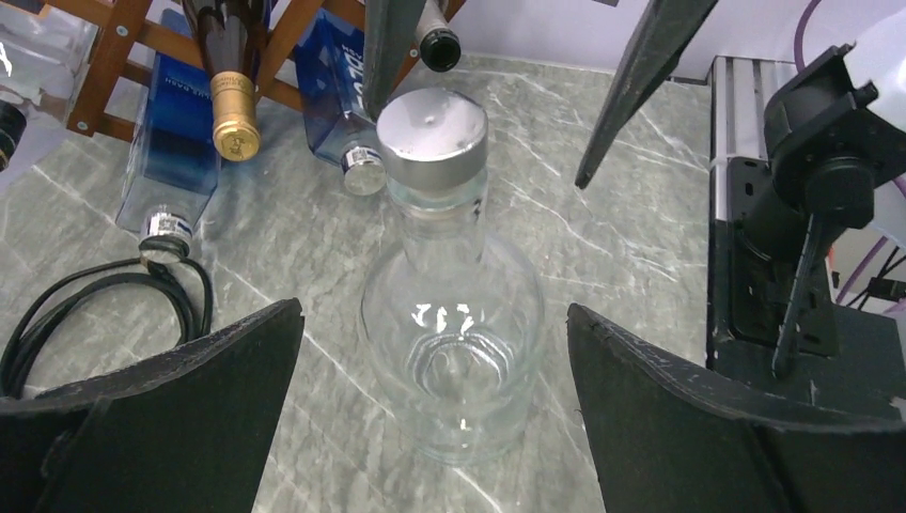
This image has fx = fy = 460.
Tell me the x, y and z of the gold-capped wine bottle as seen from the camera, in centimetres, with x right, y down, z forward.

(-17.7, -18.8, 36.1)

